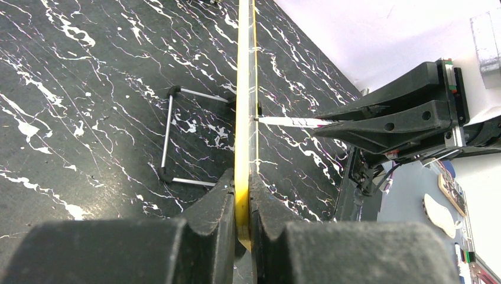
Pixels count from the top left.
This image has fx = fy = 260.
Prompt: The marker located at (319,123) is on the left or the right of the end effector? Reply in plain English.
Response: From the hand's current position, the marker located at (319,123) is to the right.

Prompt: how far do the fingers have to go forward to get to the marker located at (319,123)
Use cm. Reply in plain English.
Response: The approach-axis offset between the TCP and the marker located at (319,123) is 11.5 cm.

